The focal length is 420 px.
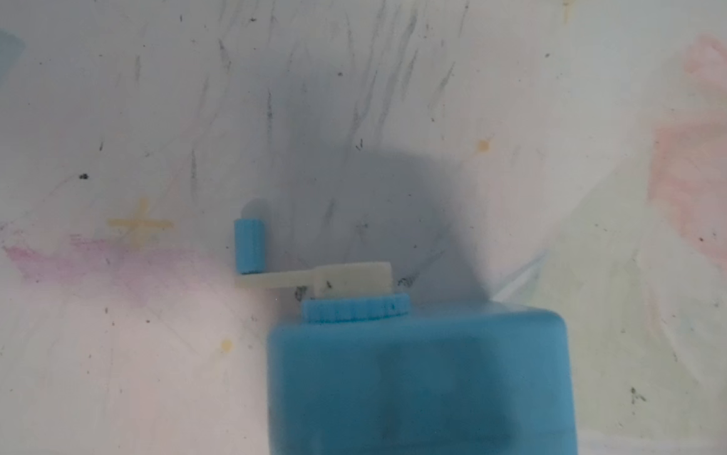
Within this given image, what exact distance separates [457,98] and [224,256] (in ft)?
0.359

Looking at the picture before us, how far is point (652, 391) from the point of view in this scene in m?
0.170

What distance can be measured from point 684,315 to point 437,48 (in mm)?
146

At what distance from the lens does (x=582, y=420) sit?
167 millimetres

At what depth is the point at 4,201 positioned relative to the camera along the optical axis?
0.509 feet

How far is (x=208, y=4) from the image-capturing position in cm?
16.7

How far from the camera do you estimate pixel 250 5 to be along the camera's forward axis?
0.169 meters

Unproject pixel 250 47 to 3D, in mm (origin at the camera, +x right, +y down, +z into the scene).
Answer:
(-44, -66, 167)

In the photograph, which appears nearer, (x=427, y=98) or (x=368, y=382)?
(x=368, y=382)

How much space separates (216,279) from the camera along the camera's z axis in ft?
0.523

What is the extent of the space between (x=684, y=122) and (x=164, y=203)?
0.216 m

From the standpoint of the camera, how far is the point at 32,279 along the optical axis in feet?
0.505

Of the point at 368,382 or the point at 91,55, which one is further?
the point at 91,55

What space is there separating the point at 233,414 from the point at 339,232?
0.074m

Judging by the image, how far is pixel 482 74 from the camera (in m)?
0.174

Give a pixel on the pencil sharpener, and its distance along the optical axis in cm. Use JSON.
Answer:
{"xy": [419, 397], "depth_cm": 11.2}

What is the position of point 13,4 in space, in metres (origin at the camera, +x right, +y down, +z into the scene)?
(-0.131, -0.078, 0.161)
